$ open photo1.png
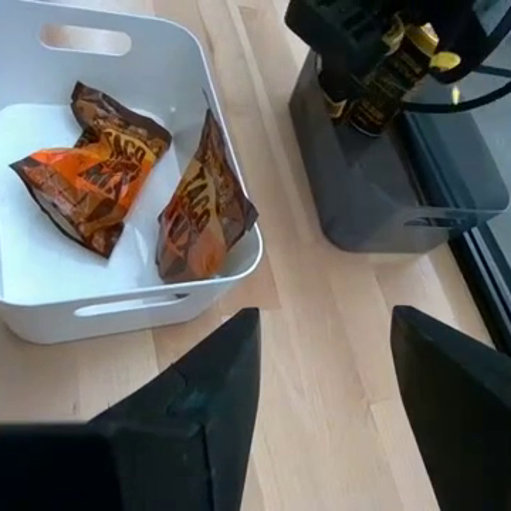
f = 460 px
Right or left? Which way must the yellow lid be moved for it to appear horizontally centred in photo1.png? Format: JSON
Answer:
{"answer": "left"}
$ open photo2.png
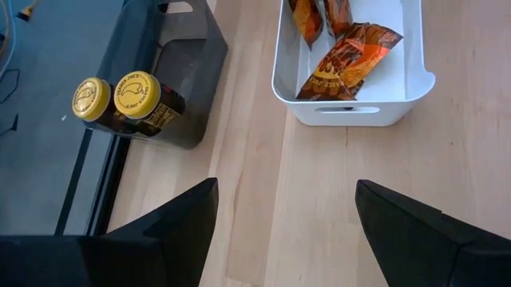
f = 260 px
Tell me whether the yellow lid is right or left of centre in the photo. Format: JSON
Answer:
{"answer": "left"}
